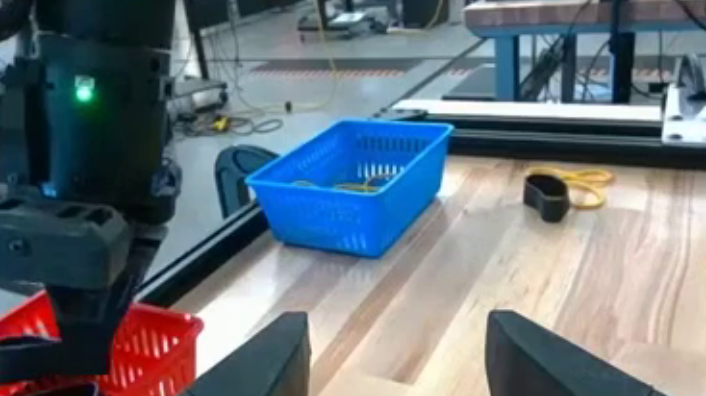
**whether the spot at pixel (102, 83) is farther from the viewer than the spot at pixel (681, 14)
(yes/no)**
no

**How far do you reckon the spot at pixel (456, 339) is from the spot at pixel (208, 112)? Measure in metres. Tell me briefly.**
That's roughly 3.986 meters.

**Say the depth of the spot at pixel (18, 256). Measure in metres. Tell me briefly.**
It's roughly 0.196 meters from the lens.

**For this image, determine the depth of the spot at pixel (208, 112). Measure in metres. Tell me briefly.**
Maybe 4.152 meters.

